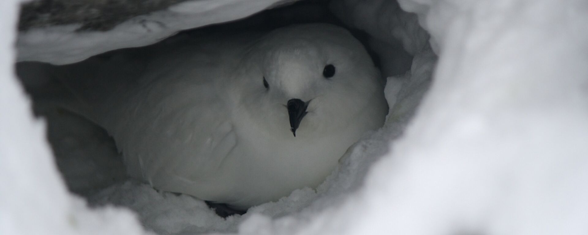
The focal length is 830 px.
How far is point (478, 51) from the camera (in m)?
0.277
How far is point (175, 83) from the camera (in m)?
0.406
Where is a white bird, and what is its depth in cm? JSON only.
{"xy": [233, 109], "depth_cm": 39.9}
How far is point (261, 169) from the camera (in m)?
0.399
